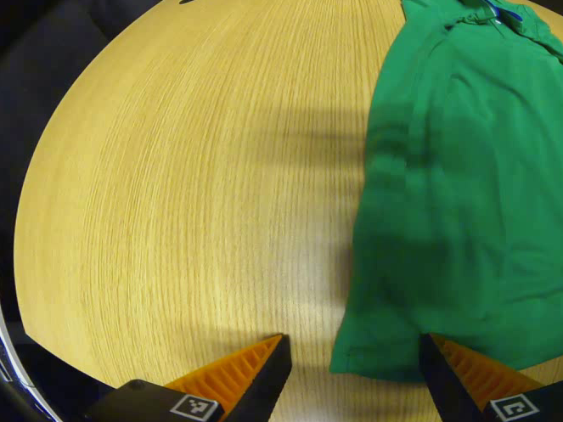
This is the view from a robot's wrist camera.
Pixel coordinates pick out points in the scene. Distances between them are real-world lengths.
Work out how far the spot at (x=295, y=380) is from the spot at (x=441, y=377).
Approximately 9.2cm

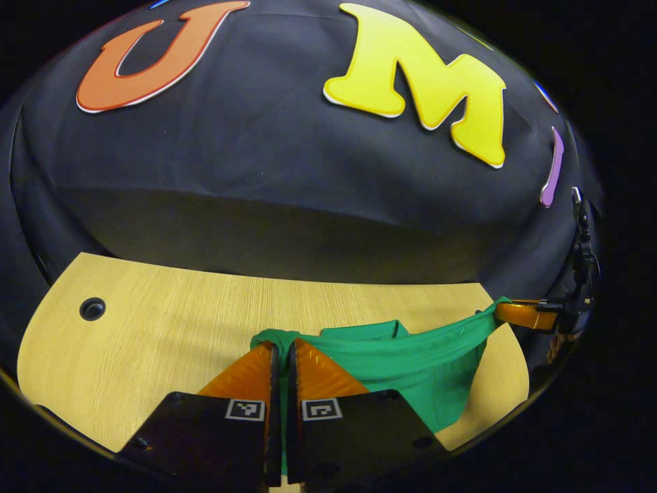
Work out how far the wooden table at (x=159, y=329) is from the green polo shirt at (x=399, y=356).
Approximately 37.7cm

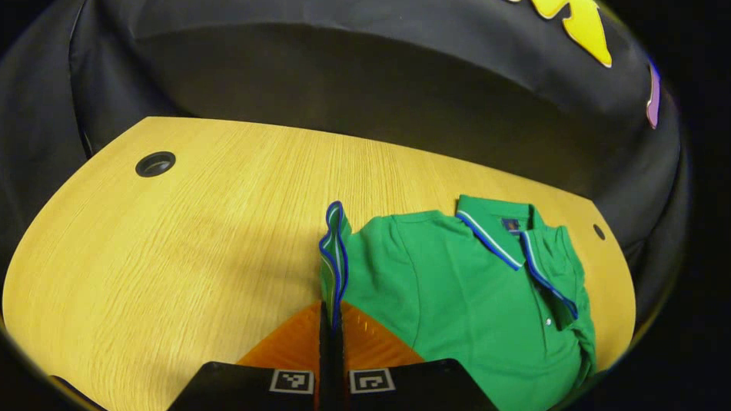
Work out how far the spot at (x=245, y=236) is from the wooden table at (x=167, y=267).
Approximately 7.4cm

